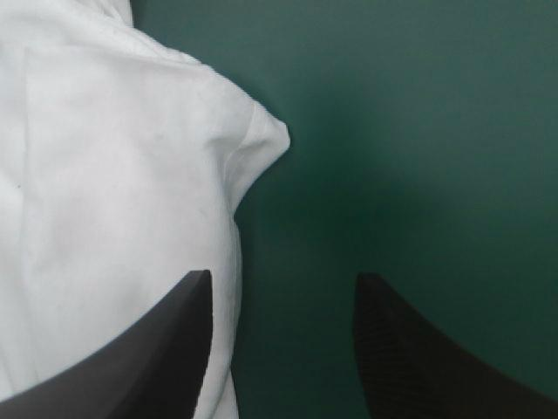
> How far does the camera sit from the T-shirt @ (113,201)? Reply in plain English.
The T-shirt @ (113,201) has a depth from the camera of 17.5 centimetres.
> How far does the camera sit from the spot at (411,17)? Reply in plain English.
The spot at (411,17) has a depth from the camera of 16.8 centimetres.
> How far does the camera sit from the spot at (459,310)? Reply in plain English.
The spot at (459,310) has a depth from the camera of 18.3 centimetres.
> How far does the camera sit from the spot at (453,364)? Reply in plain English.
The spot at (453,364) has a depth from the camera of 7.6 centimetres.
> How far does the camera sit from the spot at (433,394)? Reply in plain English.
The spot at (433,394) has a depth from the camera of 6.6 centimetres.
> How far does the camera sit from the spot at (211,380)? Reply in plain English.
The spot at (211,380) has a depth from the camera of 16.8 centimetres.
